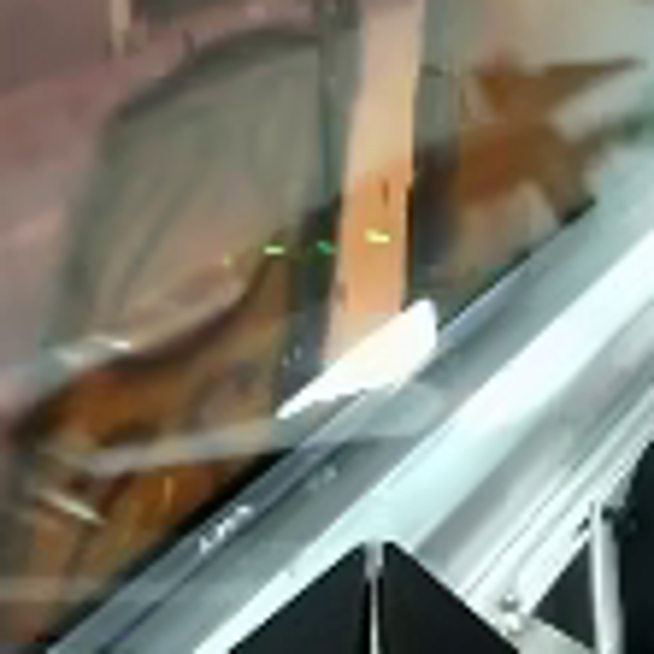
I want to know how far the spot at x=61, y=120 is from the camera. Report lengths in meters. ~0.396 meters
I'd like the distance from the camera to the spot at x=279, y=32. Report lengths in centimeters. ~47.4 centimeters
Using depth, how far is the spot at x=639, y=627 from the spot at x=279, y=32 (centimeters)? ~41.4 centimeters
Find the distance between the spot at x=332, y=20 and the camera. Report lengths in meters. ~0.498 meters
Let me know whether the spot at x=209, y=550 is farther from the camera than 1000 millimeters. no
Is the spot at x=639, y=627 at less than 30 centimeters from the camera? no
